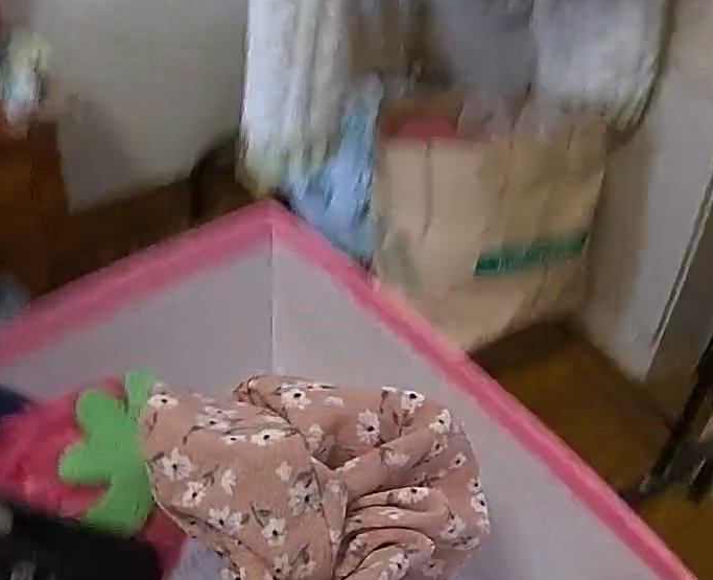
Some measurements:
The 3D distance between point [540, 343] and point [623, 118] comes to 44.9 cm.
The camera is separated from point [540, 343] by 136.1 cm.
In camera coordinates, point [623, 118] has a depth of 108.9 cm.
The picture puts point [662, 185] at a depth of 113.3 cm.
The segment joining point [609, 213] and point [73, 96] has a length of 93.6 cm.
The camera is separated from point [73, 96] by 130.3 cm.
